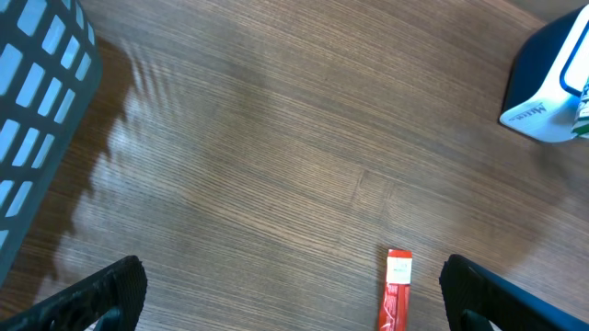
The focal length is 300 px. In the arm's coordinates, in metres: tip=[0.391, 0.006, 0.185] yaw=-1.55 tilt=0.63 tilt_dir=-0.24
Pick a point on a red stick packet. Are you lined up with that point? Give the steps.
Red stick packet: at (396, 297)
Where the gripper would land if it went straight down: (255, 231)
Gap right in the picture ~ 0.145 m
Gap up in the picture ~ -0.068 m
Picture right, in the arm's axes = (cos(yaw), sin(yaw)) = (cos(-1.55), sin(-1.55)) = (0.021, -1.000)
Picture up, in the arm's axes = (-sin(yaw), cos(yaw)) = (1.000, 0.021)
Move = gap right * picture right + gap up * picture up = 0.145 * (0.021, -1.000) + (-0.068) * (1.000, 0.021) = (-0.065, -0.146) m
Goal = tip + move = (0.391, 0.006) + (-0.065, -0.146) = (0.326, -0.140) m
Distance to move = sqrt((-0.065)**2 + (-0.146)**2) = 0.160 m
Lined up (within 0.02 m)? 0.160 >= 0.02, so no
